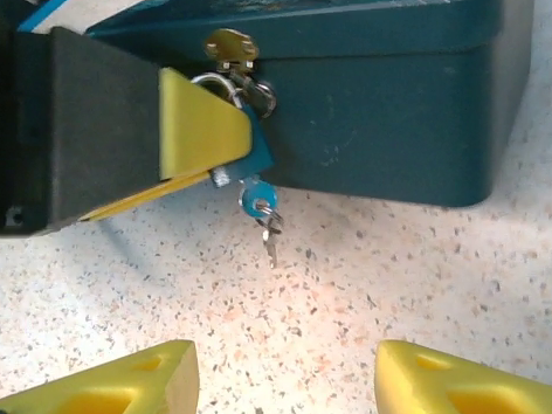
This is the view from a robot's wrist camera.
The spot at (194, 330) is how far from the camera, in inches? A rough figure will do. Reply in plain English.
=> From the lens, the spot at (194, 330) is about 9 inches away.
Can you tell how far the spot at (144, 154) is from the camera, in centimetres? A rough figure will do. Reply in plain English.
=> The estimated depth of the spot at (144, 154) from the camera is 14 centimetres.
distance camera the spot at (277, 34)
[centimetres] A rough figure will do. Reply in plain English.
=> The spot at (277, 34) sits 15 centimetres from the camera.
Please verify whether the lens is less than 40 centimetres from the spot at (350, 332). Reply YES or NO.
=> YES
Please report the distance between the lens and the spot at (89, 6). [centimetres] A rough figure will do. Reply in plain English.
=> Seen from the camera, the spot at (89, 6) lies at a depth of 53 centimetres.
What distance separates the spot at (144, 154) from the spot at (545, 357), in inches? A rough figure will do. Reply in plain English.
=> In the real scene, the spot at (144, 154) and the spot at (545, 357) are separated by 6 inches, point to point.
